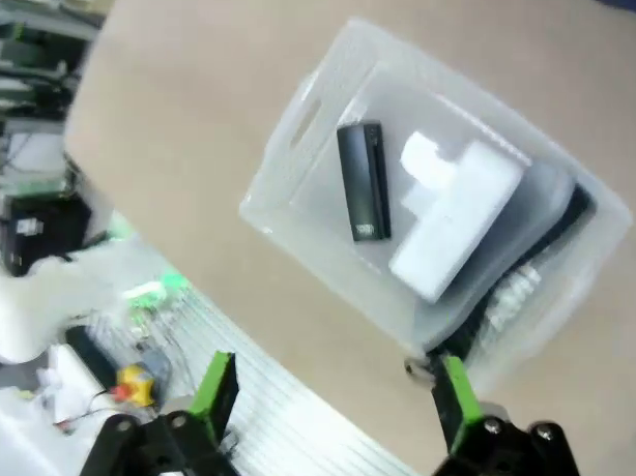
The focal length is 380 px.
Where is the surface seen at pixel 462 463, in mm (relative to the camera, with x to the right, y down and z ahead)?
(36, 54, 76)

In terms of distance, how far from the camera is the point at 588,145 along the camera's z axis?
26.3cm

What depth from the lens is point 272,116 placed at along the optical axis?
1.364 feet

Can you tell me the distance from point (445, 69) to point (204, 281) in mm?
414

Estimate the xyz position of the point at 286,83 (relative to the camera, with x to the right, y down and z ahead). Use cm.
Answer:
(-3.4, -17.3, 39.9)

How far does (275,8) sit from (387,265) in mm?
318

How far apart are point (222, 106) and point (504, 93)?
327mm

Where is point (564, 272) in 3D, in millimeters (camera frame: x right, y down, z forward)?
(218, 29, 284)

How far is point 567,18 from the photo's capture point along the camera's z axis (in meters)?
0.246

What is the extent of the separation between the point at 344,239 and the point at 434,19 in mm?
244

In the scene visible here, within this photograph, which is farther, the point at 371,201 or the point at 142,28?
the point at 142,28

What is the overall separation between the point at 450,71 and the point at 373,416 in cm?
39.0

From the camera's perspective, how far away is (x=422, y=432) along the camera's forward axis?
40.0 centimetres

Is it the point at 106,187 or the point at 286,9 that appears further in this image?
the point at 106,187

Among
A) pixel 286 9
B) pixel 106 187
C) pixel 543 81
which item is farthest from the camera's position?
pixel 106 187

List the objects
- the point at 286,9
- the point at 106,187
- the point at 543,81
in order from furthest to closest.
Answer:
1. the point at 106,187
2. the point at 286,9
3. the point at 543,81

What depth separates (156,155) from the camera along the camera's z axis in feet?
1.718

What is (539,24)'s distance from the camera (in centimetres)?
26.1

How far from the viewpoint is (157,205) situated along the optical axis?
542 millimetres

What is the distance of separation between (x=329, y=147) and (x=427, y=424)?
1.103ft

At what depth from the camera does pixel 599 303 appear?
0.913 feet

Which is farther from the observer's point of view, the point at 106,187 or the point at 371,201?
the point at 106,187

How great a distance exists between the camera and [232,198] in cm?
46.9
